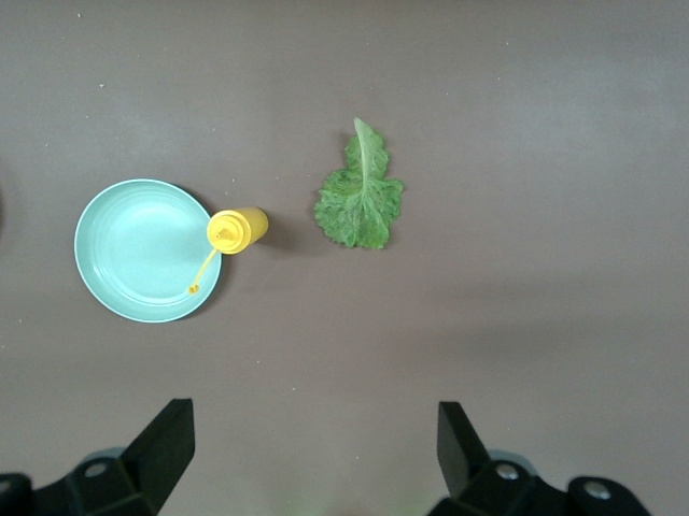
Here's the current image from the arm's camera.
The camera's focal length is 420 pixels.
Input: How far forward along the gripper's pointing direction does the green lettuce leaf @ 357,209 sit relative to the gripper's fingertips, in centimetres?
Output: 42.0
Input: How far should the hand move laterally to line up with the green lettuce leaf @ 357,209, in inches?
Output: 1.2 right
